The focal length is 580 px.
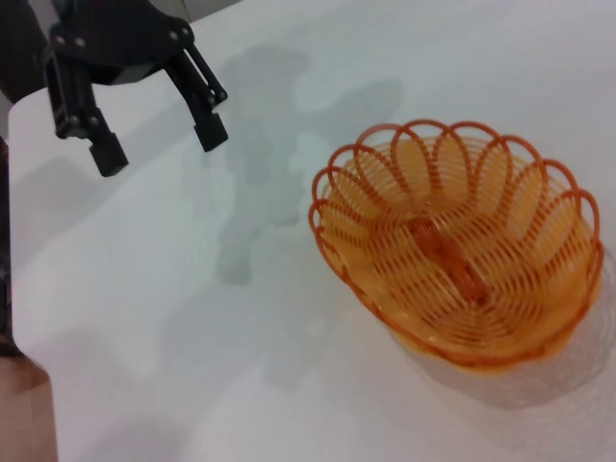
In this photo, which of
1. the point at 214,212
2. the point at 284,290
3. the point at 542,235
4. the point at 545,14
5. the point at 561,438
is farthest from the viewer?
the point at 545,14

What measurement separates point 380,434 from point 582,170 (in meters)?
0.230

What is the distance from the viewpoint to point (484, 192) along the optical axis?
0.364 metres

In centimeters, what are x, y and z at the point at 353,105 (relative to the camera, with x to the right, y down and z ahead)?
(3.5, -11.3, 51.9)

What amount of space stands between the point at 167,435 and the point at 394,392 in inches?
5.12

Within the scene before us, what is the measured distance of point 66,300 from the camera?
432 mm

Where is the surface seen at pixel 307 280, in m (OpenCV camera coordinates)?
(-0.005, 0.032, 0.389)

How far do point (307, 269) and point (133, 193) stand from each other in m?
0.194

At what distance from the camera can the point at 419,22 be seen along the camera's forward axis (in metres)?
0.593

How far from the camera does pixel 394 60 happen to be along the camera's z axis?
555 mm

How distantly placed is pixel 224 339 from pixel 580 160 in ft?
0.889

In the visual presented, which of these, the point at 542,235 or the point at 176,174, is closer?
the point at 542,235

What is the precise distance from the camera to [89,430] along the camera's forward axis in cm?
34.7

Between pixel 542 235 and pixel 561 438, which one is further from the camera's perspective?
pixel 542 235

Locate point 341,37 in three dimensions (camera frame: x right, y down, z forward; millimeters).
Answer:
(28, -204, 611)

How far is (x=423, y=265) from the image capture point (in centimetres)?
35.5

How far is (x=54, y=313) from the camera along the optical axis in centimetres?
42.5

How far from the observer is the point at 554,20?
1.763 feet

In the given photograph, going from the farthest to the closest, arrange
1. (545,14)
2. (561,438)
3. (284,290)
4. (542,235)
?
(545,14) > (284,290) > (542,235) > (561,438)

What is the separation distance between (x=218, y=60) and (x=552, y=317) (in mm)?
469

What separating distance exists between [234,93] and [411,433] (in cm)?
39.2

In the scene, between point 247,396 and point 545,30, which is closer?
point 247,396

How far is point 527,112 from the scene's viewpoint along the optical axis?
0.457 metres
